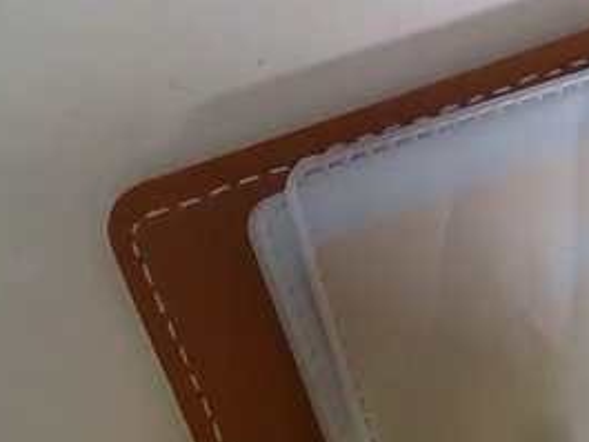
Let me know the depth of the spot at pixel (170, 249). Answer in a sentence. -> Along the camera's viewing axis, the spot at pixel (170, 249) is 9.0 cm out.
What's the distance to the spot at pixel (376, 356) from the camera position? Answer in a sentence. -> From the viewpoint of this photo, the spot at pixel (376, 356) is 8.3 cm away.
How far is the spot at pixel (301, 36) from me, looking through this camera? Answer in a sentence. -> The distance between the lens and the spot at pixel (301, 36) is 8.9 cm.
